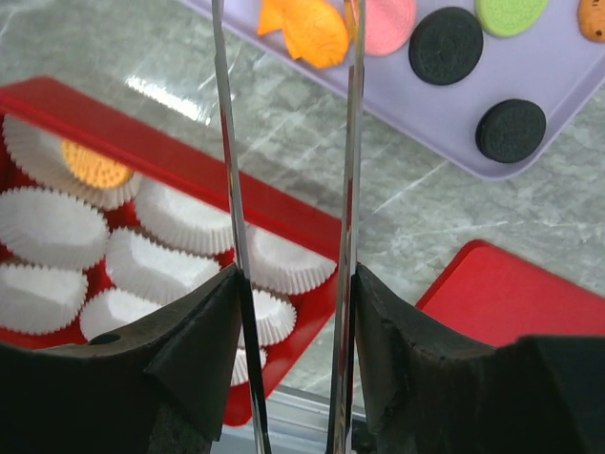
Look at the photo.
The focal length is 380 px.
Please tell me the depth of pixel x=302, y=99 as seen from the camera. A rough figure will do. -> 10 inches
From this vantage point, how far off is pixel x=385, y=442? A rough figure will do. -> 3 inches
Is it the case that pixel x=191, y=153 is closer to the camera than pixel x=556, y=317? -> Yes
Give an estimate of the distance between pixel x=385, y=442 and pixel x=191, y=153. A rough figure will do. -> 9 inches
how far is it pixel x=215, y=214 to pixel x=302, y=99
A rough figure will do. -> 4 inches
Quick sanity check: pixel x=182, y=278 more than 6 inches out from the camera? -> Yes
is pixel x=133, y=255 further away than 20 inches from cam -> No
